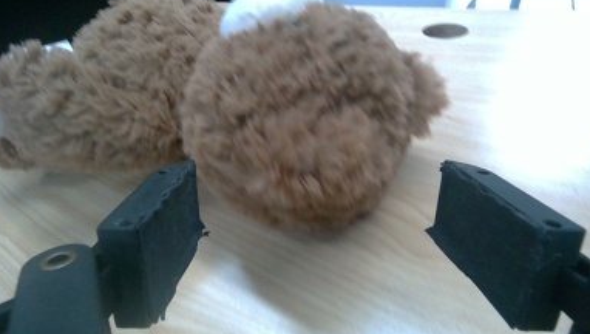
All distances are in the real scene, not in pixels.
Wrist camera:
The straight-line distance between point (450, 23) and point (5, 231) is 19.1 in.
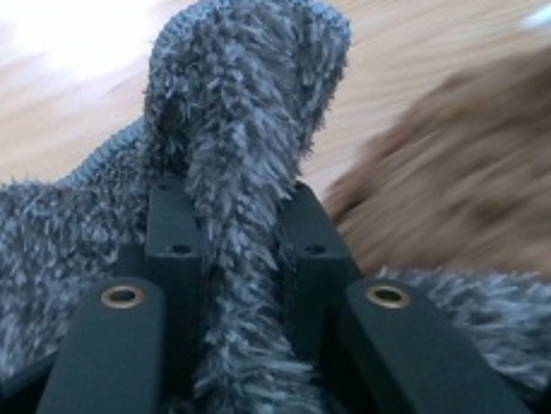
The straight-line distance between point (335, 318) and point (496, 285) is 1.5 in.
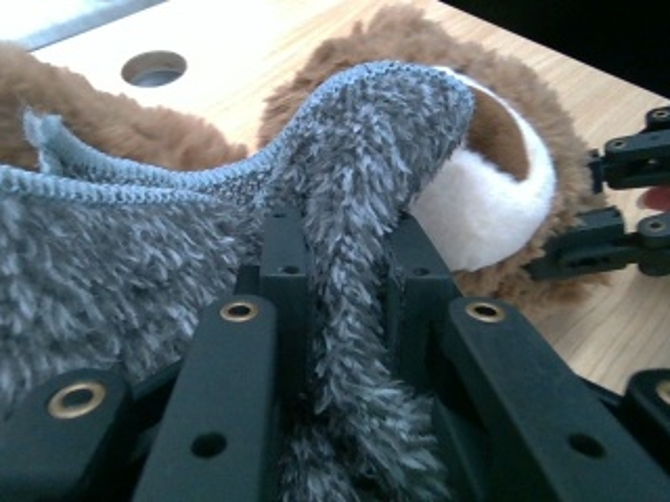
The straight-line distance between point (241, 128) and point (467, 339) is 10.3 in.
